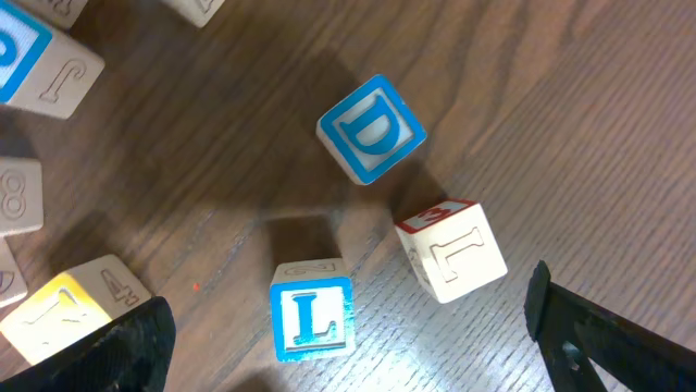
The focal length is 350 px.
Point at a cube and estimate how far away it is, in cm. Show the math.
Location: (371, 132)
Edges: (345, 98), (395, 163)
Size in the image = sqrt((395 - 345)^2 + (163 - 98)^2) = 82 px
Real size: about 3.1 cm
Depth = focal length * real size / size in the image = 350 * 3.1 / 82 = 13.2 cm
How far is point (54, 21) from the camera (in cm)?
14.6
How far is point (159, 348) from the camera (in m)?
0.09
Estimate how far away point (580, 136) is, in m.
0.17
